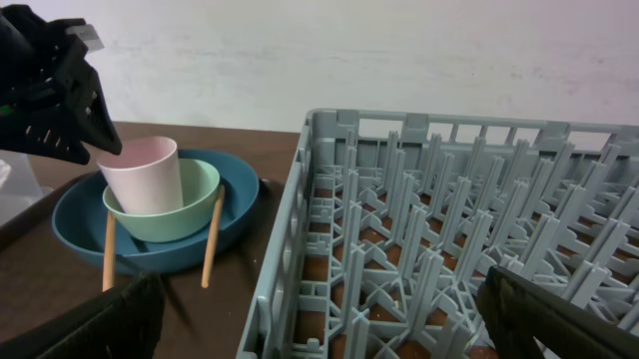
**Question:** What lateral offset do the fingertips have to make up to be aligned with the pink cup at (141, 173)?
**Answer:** 6.4 inches to the left

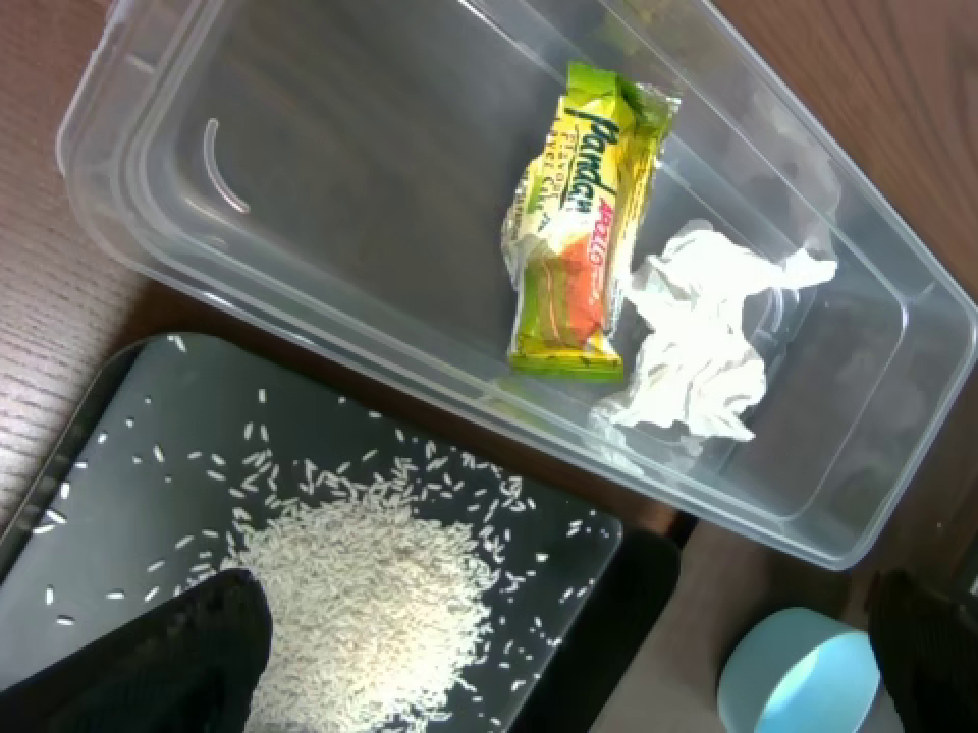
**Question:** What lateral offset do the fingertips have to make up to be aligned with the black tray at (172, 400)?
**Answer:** 5.5 inches to the left

